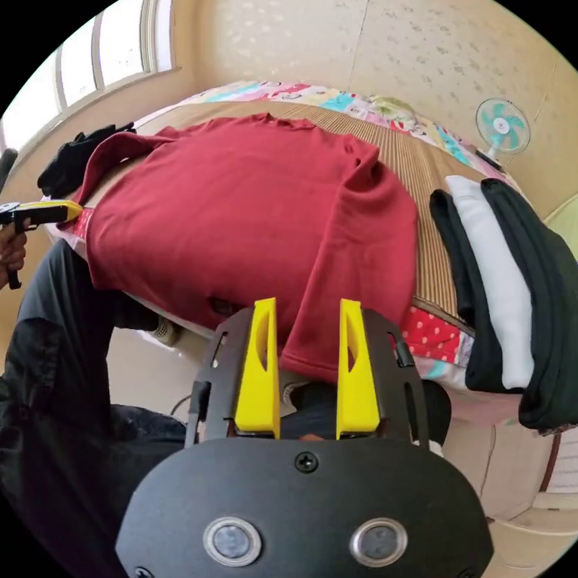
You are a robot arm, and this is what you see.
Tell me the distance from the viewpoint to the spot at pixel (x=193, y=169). Close to 331 millimeters.
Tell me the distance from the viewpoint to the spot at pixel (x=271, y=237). Close to 243 millimeters.
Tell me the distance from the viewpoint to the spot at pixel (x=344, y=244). Close to 235 millimeters.
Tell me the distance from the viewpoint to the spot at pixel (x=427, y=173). Close to 412 millimeters.
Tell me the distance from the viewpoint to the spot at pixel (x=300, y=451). Close to 43 millimeters.
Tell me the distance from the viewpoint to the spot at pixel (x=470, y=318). Close to 200 millimeters.
